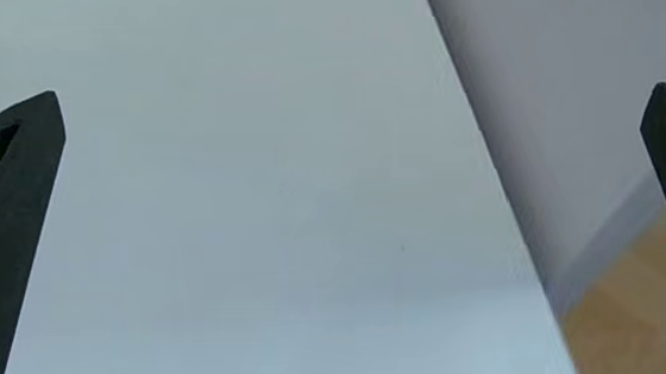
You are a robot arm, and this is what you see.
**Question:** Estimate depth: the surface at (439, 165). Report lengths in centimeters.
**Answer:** About 64.8 cm.

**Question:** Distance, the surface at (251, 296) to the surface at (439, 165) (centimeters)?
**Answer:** The distance is about 23.4 cm.

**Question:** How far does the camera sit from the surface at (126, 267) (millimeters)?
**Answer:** I'd say 454 mm.

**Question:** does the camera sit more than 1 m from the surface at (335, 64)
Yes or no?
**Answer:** no

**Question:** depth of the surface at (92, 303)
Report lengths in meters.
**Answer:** It's about 0.428 m away.

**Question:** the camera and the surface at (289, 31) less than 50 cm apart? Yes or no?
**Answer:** no

